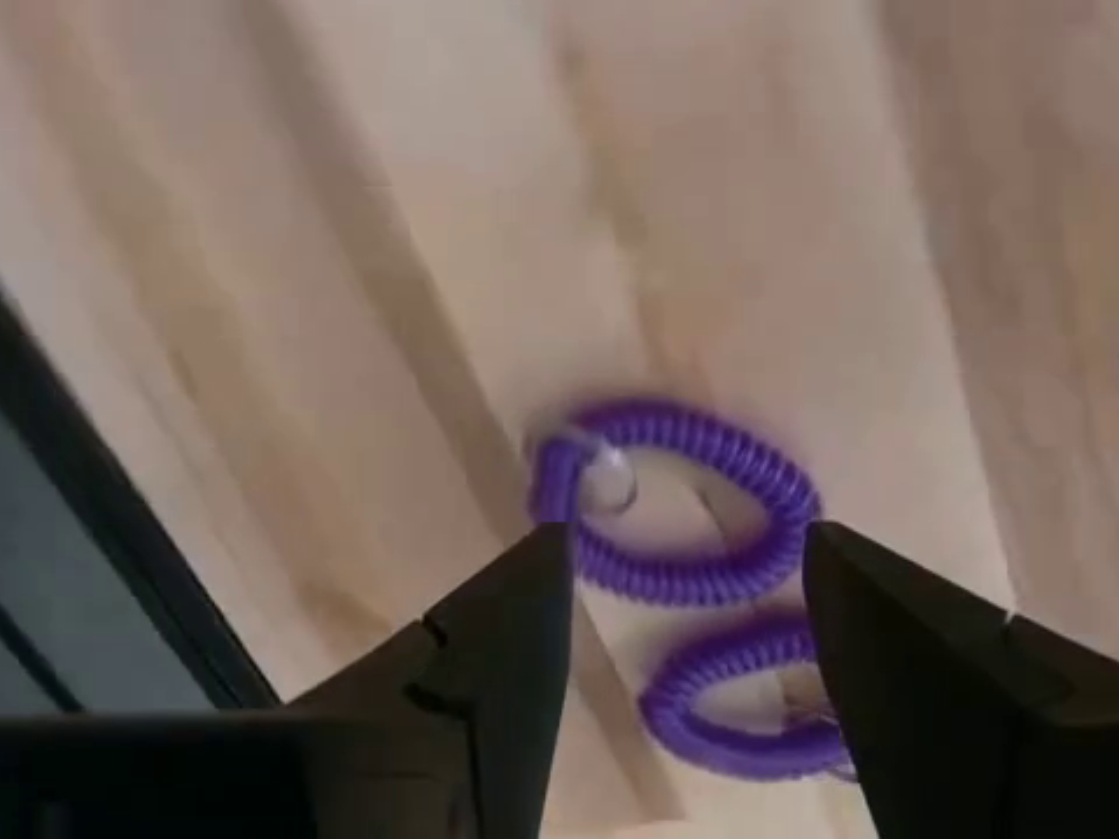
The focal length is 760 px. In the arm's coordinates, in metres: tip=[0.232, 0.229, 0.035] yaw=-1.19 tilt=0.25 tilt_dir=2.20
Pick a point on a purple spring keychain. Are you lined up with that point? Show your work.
Purple spring keychain: pixel (632, 422)
Where the gripper would land: (726, 442)
Error right in the picture ≈ -0.018 m
Error up in the picture ≈ 0.002 m
Picture right, in the arm's axes = (cos(yaw), sin(yaw)) = (cos(-1.19), sin(-1.19)) = (0.372, -0.928)
Picture up, in the arm's axes = (-sin(yaw), cos(yaw)) = (0.928, 0.372)
Move = error right × picture right + error up × picture up = -0.018 × (0.372, -0.928) + 0.002 × (0.928, 0.372) = (-0.005, 0.017) m
Target = tip + move = (0.232, 0.229) + (-0.005, 0.017) = (0.227, 0.246) m
Distance to move = √((-0.005)² + 0.017²) = 0.018 m
Lined up (within 0.02 m)? 0.018 < 0.02, so yes
